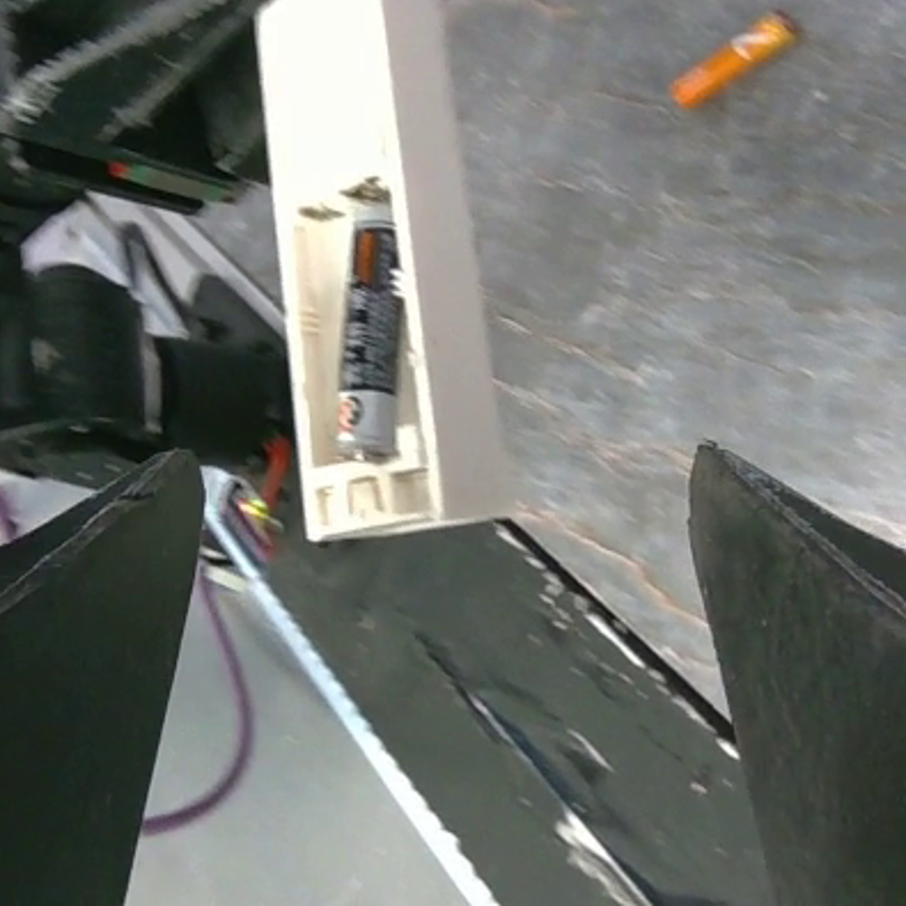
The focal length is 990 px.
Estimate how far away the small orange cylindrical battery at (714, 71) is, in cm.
30.7
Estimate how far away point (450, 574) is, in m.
0.401
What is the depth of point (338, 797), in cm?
44.0
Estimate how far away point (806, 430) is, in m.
0.297
